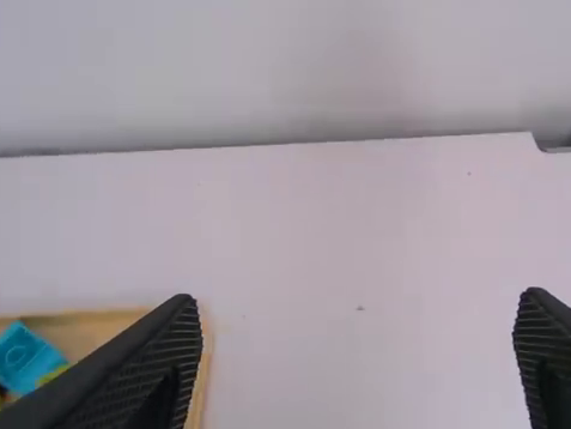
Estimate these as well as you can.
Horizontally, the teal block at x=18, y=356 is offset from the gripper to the left.
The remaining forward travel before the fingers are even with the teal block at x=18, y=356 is 164 mm.
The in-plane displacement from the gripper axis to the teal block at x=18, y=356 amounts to 245 mm left and 211 mm down.
